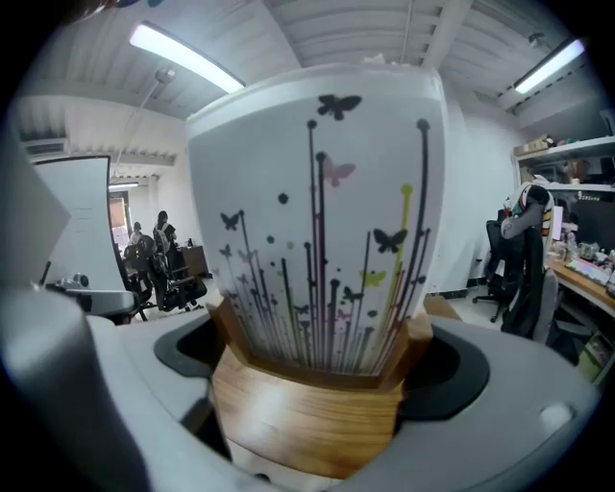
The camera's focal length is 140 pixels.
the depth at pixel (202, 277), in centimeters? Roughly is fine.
289 centimeters
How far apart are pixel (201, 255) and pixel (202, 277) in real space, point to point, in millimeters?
532 millimeters
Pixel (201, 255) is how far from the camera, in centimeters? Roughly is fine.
282 centimeters
